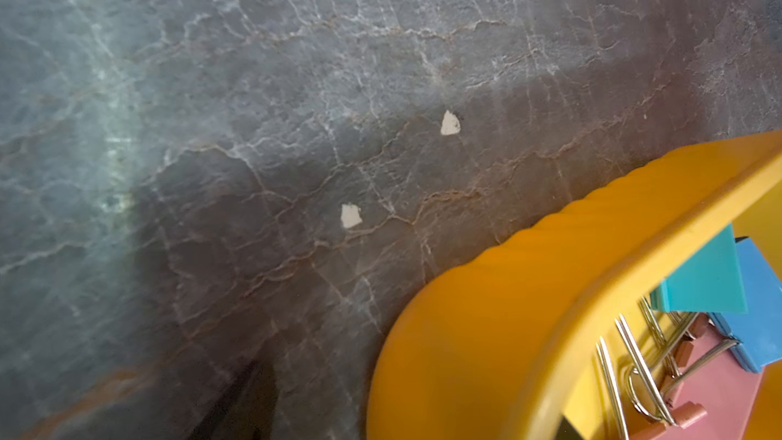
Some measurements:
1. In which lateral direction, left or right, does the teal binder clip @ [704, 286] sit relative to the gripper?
right
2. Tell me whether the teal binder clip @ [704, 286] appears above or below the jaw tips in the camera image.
above
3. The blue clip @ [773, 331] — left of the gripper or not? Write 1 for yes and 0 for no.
0
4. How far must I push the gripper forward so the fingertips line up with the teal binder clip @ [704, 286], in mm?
~49 millimetres
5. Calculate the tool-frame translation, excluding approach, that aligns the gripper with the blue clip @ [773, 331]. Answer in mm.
173 millimetres right; 45 millimetres down
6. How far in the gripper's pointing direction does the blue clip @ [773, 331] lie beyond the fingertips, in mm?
~52 millimetres
